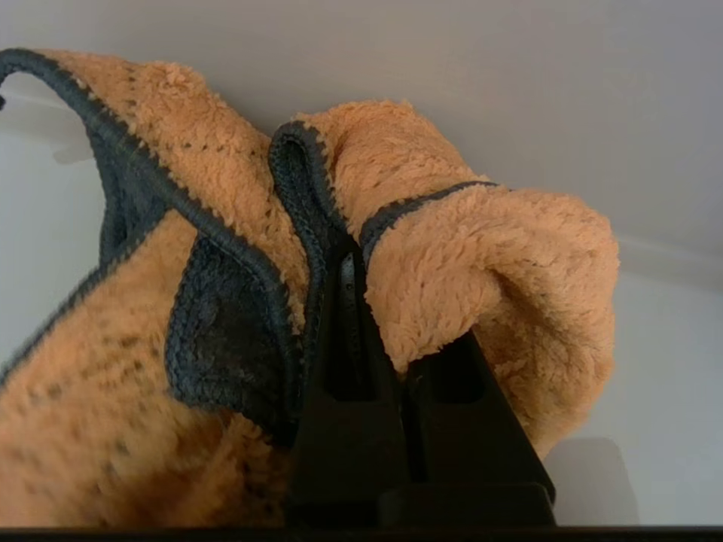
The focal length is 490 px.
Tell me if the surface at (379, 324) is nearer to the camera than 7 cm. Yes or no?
no
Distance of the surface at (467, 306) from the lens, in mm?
approximately 96 mm
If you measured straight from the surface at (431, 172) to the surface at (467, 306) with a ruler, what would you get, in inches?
approximately 1.5 in
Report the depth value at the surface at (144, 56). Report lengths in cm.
approximately 14.7 cm
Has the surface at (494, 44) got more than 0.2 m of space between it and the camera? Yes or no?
no
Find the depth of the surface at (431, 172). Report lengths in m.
approximately 0.119 m
